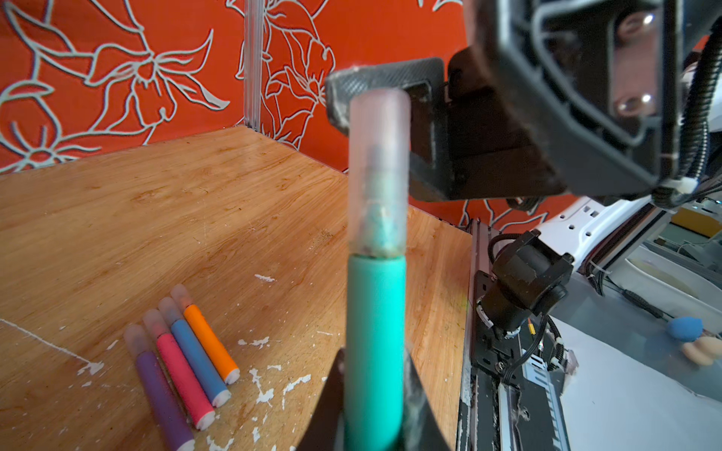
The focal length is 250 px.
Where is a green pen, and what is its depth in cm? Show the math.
Pixel: (377, 249)
Endpoints: (348, 269), (405, 270)
Apparent size = √((405 − 348)² + (270 − 269)²) = 57 px
Actual size ≈ 1.3 cm
Distance = focal length × actual size / apparent size = 250 × 1.3 / 57 = 5.7 cm
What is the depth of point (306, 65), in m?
0.682
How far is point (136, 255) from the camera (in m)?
0.335
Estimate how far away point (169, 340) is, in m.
0.258
